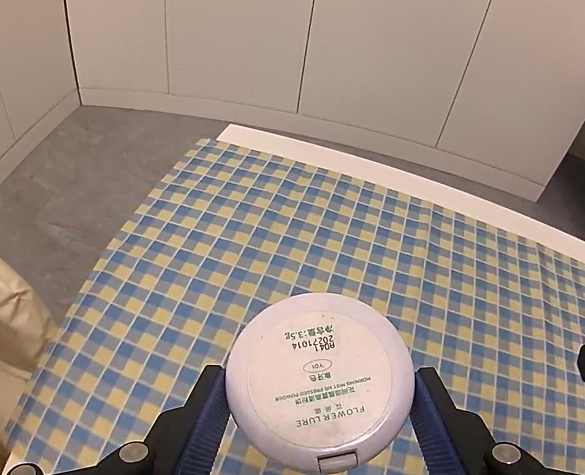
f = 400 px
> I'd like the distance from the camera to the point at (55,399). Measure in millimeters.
262
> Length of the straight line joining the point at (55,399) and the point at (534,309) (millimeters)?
475
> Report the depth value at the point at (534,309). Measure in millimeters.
371
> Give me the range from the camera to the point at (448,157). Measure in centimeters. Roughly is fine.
126
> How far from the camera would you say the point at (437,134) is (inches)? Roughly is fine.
48
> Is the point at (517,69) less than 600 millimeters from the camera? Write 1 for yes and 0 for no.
0
